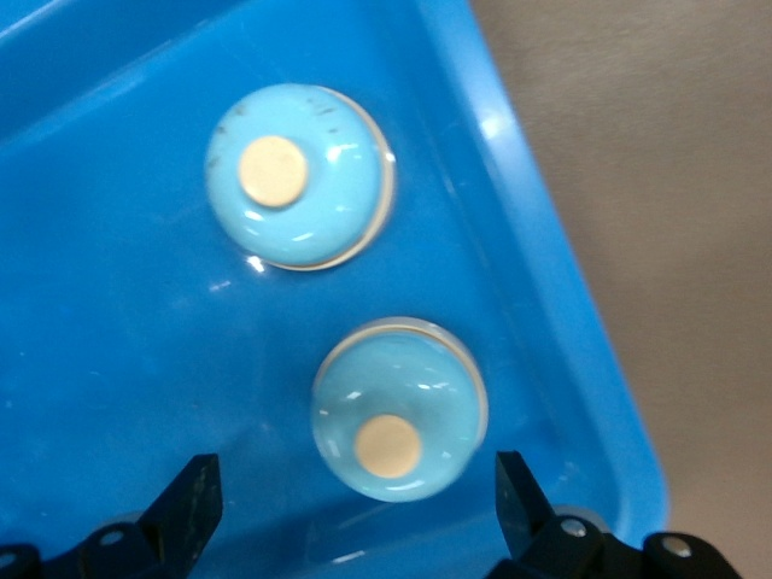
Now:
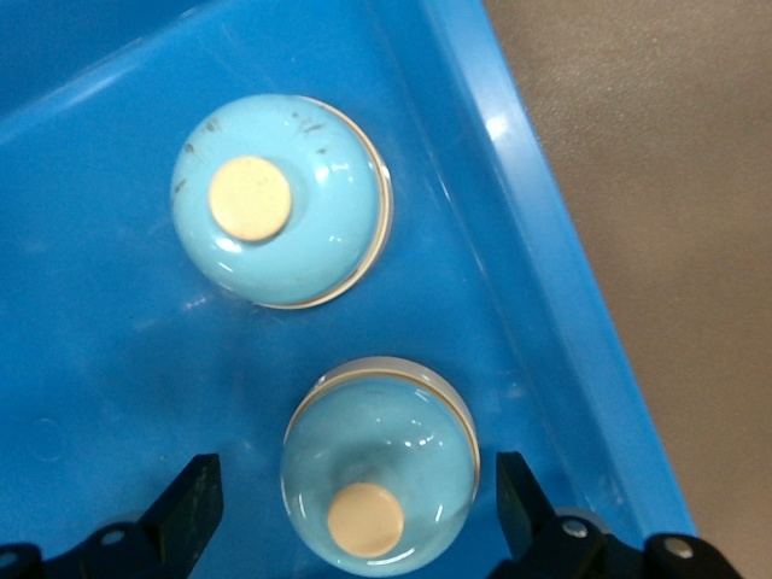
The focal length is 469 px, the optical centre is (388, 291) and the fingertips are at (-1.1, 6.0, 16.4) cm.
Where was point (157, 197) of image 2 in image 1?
[190, 177]
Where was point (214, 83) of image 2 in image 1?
[237, 76]
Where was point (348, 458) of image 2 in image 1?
[373, 396]
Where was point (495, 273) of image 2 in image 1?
[489, 248]
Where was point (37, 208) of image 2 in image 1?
[87, 189]
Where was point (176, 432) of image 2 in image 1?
[206, 404]
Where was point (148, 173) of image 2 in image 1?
[181, 156]
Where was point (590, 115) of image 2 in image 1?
[568, 98]
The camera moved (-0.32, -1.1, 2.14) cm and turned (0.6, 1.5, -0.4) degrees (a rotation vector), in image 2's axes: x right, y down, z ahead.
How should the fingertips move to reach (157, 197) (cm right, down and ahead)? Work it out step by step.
Same point in image 1: (190, 177)
Lens distortion: small
Without the rotation = (190, 177) rotated by (-0.6, -1.5, 0.4) degrees = (177, 179)
Shift in x = 177 − 157 = 20 px
Pixels from centre = 177 − 388 = -211 px
Depth = (focal length × move right − pixels from centre × move ahead) / shift = (469 × (-0.32) − (-211) × 2.14) / 20 = (-150.08 − (-451.54)) / 20 = 301.46 / 20 = 15.1 cm
Right of the camera = (x − centre x) × depth / focal length = (157 − 388) × 15.1 / 469 = -7.4 cm
Down from the camera = (y − centre y) × depth / focal length = (197 − 291) × 15.1 / 469 = -3.0 cm
From the fingertips = (right, down, depth) − fingertips = (-7.4, -3.0, 15.1) − (-1.1, 6.0, 16.4) = (-6.3, -9.0, -1.3) cm
Between the fingers? no
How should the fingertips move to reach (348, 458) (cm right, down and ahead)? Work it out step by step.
Same point in image 1: (373, 396)
Lens distortion: small
Without the rotation = (373, 396) rotated by (-0.6, -1.5, 0.4) degrees = (360, 401)
Shift in y = 401 − 458 = -57 px
Pixels from centre = 401 − 291 = 110 px
Depth = (focal length × move down − pixels from centre × move ahead) / shift = (469 × (-1.1) − 110 × 2.14) / (-57) = (-515.9 − 235.4) / (-57) = -751.3 / (-57) = 13.2 cm
Right of the camera = (x − centre x) × depth / focal length = (348 − 388) × 13.2 / 469 = -1.1 cm
Down from the camera = (y − centre y) × depth / focal length = (458 − 291) × 13.2 / 469 = 4.7 cm
From the fingertips = (right, down, depth) − fingertips = (-1.1, 4.7, 13.2) − (-1.1, 6.0, 16.4) = (0.0, -1.3, -3.2) cm
Between the fingers? maybe
